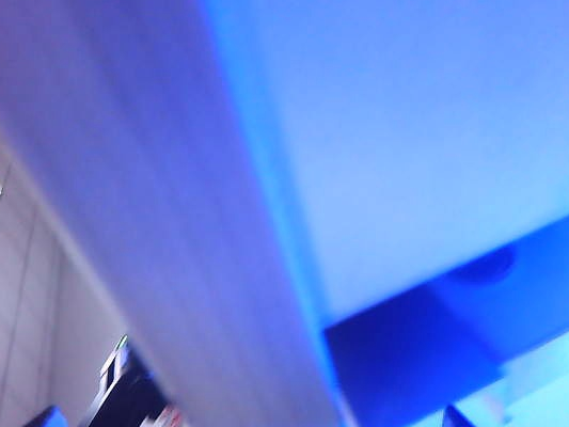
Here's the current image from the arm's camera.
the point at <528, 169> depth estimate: 8 centimeters
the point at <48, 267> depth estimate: 560 centimeters
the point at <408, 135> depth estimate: 7 centimeters
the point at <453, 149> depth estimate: 7 centimeters
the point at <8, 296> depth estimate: 448 centimeters
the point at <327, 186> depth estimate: 7 centimeters
